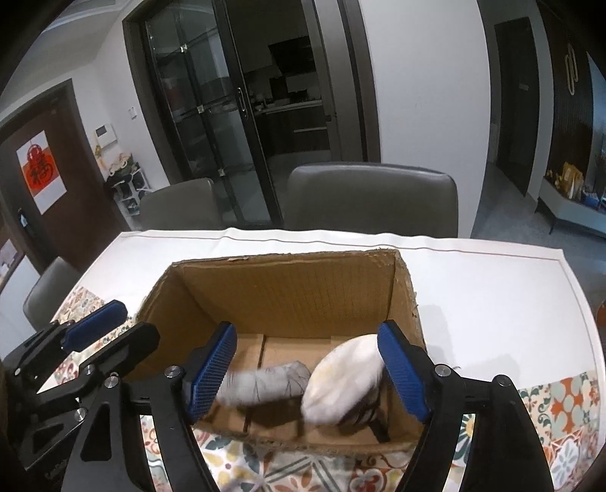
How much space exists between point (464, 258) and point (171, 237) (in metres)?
0.713

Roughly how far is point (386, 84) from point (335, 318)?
1.077 metres

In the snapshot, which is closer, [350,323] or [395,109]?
[350,323]

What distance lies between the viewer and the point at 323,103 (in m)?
1.166

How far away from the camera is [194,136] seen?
136.3cm

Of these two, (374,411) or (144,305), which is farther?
(374,411)

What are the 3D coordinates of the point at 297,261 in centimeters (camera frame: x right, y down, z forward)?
(-0.7, 0.1, 19.8)

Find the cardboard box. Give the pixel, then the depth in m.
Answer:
[288,299], 0.235 m

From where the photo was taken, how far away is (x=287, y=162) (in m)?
2.880

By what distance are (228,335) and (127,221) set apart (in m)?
2.304

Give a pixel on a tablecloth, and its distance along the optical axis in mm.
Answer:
[492, 288], 286 mm

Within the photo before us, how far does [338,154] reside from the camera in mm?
1384

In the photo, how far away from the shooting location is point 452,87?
68.0cm

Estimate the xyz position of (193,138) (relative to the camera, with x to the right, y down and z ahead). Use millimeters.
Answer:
(-817, -882, 1377)

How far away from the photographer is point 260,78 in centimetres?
268.9

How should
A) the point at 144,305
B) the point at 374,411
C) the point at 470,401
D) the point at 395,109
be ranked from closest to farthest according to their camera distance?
the point at 470,401 → the point at 144,305 → the point at 374,411 → the point at 395,109

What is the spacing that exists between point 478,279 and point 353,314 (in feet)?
0.797

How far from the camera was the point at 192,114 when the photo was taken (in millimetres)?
1235

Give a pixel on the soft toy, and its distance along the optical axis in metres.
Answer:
(341, 382), 0.173 metres

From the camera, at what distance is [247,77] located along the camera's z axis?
2.659 metres
